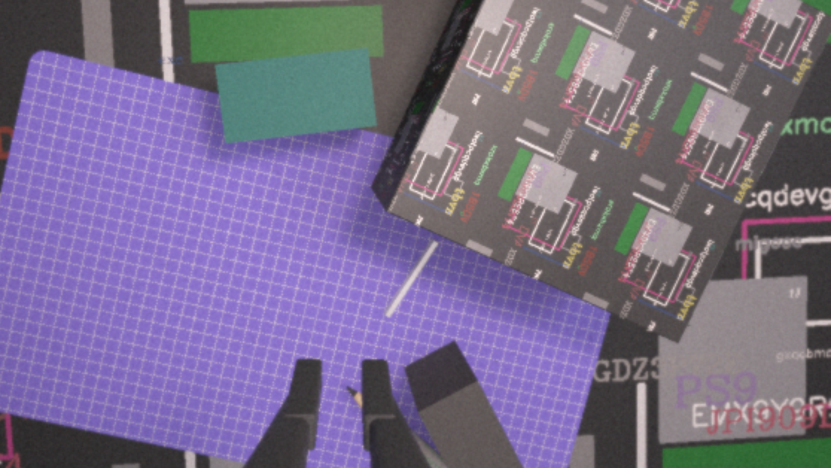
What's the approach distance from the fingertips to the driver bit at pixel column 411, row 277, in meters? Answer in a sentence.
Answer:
The forward offset of the driver bit at pixel column 411, row 277 from the gripper's fingertips along the gripper's pointing direction is 0.230 m.
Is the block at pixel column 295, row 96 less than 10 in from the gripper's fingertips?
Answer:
Yes
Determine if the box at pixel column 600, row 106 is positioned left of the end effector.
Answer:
No
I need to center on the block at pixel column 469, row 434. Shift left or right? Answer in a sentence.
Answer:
For alignment with the block at pixel column 469, row 434, the direction of travel is right.
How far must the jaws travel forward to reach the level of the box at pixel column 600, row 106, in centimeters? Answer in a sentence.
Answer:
Only counting the approach direction, the box at pixel column 600, row 106 is forward of the fingertip plane by 14.0 cm.
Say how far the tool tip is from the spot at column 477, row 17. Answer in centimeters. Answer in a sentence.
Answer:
The gap between the jaw tips and the spot at column 477, row 17 is about 18.6 cm.
